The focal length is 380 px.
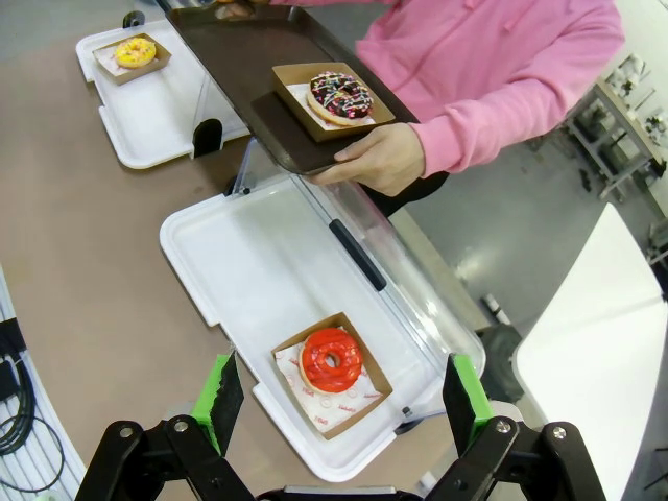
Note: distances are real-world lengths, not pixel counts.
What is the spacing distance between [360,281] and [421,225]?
1.59 m

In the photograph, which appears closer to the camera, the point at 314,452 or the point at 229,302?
the point at 314,452

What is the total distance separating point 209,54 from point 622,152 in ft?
20.10

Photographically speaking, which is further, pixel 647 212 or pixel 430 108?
pixel 647 212

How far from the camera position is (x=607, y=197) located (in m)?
3.71

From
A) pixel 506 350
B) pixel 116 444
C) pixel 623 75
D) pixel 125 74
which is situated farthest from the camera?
pixel 623 75

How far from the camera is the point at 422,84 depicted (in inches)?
25.85

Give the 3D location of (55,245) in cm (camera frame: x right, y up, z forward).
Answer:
(-42.0, 1.9, 46.1)

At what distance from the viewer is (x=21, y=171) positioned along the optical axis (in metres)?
0.48

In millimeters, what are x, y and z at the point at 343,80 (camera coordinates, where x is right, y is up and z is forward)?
(13, 251, 494)

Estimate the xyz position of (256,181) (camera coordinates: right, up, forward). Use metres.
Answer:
(-0.125, 0.124, 0.588)

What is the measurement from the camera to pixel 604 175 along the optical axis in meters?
3.99

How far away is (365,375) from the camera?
0.55 m

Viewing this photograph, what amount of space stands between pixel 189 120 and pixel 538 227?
2.75m

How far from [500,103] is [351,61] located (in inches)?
10.24

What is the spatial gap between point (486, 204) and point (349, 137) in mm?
2293

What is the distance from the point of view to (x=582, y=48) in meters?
0.46

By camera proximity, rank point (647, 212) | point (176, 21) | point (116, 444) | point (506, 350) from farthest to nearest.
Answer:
1. point (647, 212)
2. point (506, 350)
3. point (176, 21)
4. point (116, 444)

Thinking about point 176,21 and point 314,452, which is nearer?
point 314,452

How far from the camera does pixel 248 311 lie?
21.02 inches

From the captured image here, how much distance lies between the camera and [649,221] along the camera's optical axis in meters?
4.23

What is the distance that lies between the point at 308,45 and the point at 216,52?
0.17 meters

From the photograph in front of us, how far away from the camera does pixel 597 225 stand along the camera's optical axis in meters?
1.18
